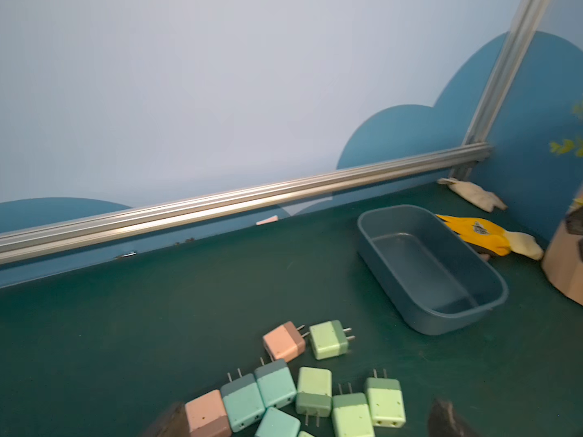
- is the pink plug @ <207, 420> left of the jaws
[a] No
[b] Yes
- b
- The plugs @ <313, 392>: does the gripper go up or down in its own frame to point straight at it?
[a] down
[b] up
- a
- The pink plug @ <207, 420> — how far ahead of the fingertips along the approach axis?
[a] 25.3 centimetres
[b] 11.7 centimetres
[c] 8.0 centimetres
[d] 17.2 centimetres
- b
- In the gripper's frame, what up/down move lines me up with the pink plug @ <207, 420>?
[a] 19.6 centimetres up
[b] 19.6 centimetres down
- b
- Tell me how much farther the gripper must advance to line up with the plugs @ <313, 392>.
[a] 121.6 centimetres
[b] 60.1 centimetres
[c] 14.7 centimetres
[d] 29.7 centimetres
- c
